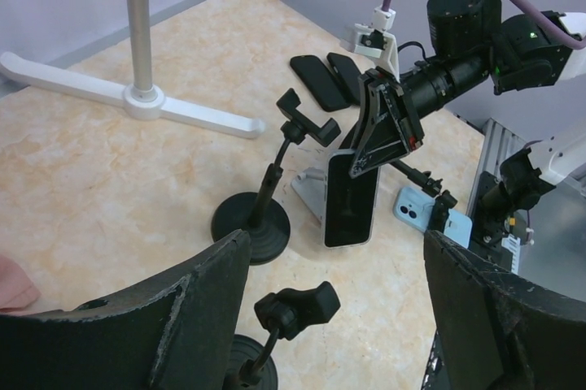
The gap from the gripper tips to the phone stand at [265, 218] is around 375 millimetres.
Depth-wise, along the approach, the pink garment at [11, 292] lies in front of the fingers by 67 millimetres.
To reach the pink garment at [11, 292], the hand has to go left.
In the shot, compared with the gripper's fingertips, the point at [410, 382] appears lower.
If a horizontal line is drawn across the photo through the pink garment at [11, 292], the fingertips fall above it.
